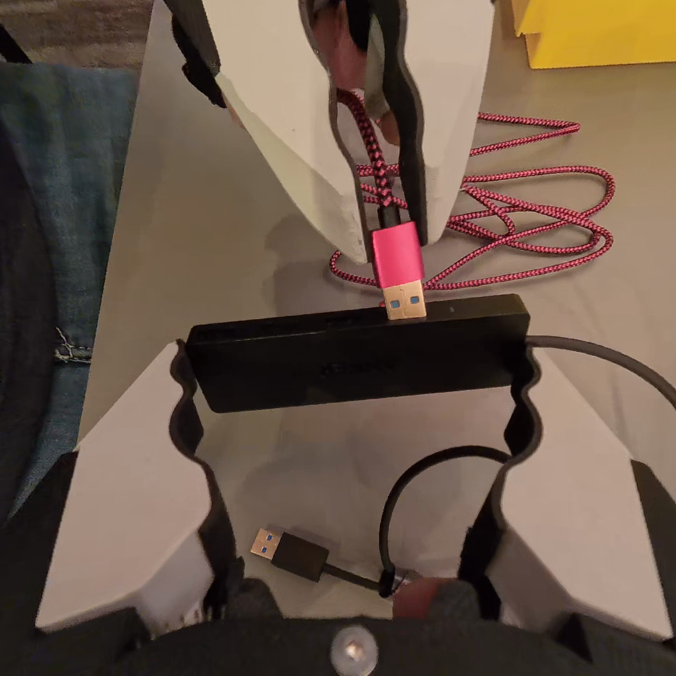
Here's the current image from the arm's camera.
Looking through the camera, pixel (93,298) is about 27.9 cm away.
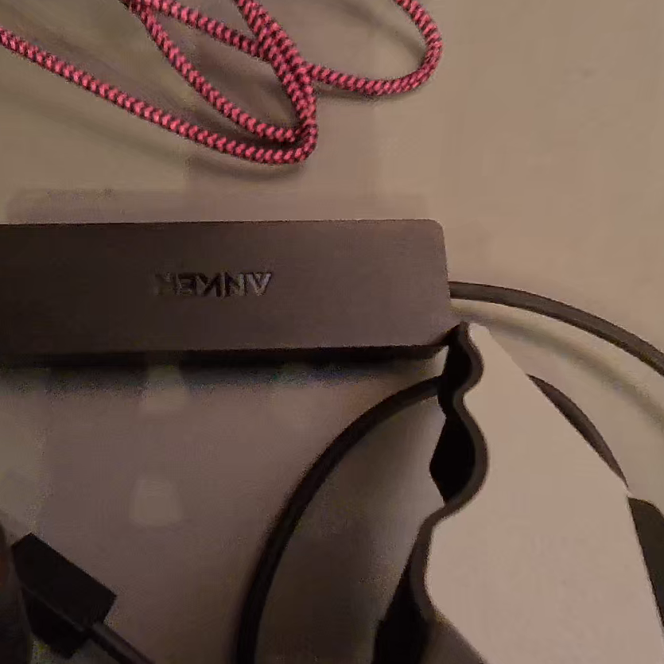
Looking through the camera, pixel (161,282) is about 13.7 cm away.
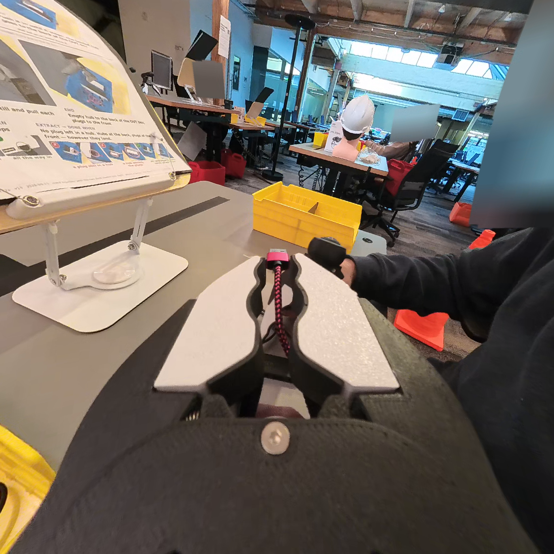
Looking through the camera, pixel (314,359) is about 6.9 cm away.
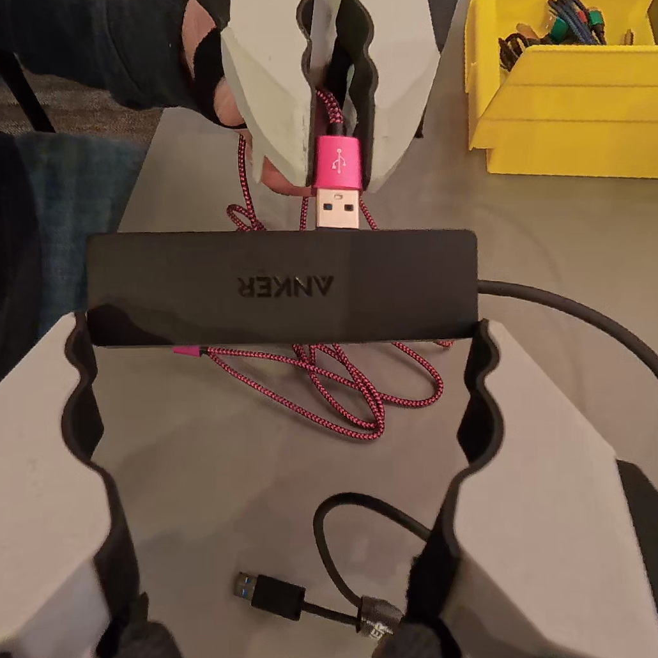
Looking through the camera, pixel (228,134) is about 43.1 cm away.
